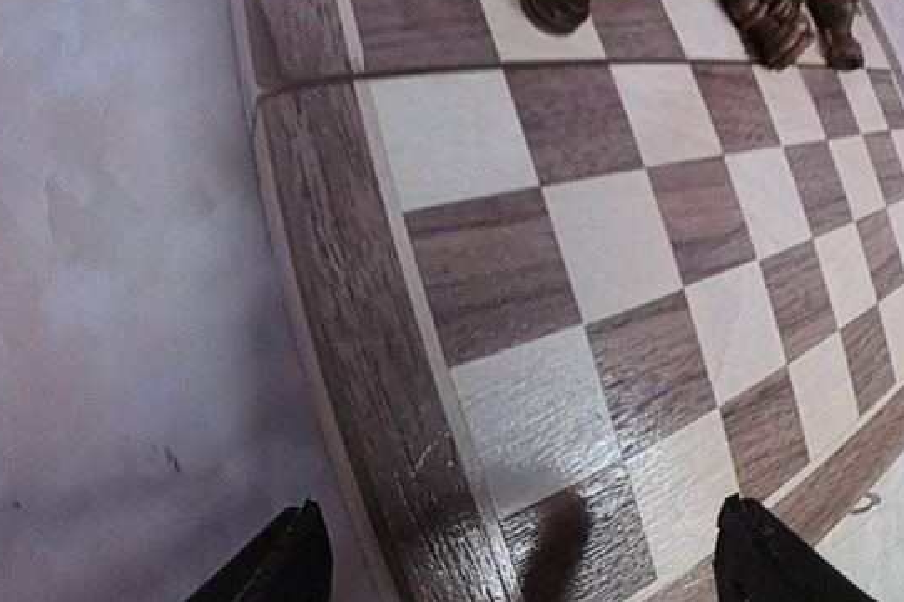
The forward offset of the checked wooden chessboard at (632, 273) from the gripper's fingertips along the tool axis is 73 mm.
Measured in the wrist cam image, the checked wooden chessboard at (632, 273)'s vertical distance from the end effector's aim line is 13 mm up.
To reach the checked wooden chessboard at (632, 273), the hand has to go right.
Depth-wise, along the approach, the dark pawn at (553, 0) lies in front of the fingers by 110 mm.
The side-to-side move that centers the gripper on the dark pawn at (553, 0) is 11 mm right.
